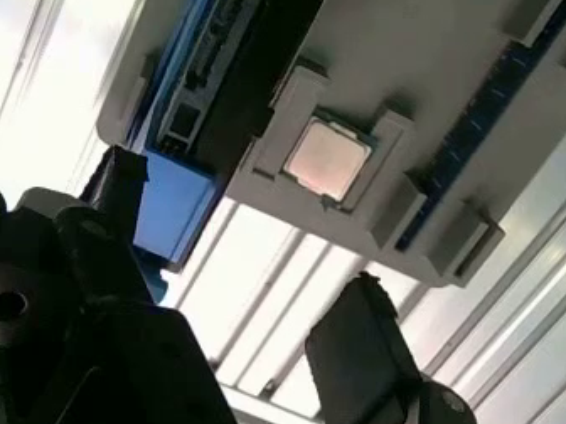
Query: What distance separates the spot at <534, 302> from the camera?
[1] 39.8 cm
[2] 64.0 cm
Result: [1]
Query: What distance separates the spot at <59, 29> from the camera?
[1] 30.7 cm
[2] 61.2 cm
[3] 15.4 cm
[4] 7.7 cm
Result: [1]
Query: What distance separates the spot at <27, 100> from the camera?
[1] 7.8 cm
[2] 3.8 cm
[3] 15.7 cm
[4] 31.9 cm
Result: [4]
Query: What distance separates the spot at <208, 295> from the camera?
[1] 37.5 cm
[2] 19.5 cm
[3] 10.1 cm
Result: [1]
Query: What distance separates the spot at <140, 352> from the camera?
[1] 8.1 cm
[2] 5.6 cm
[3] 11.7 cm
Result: [1]
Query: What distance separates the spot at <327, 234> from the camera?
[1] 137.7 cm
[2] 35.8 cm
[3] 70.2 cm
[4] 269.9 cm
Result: [2]
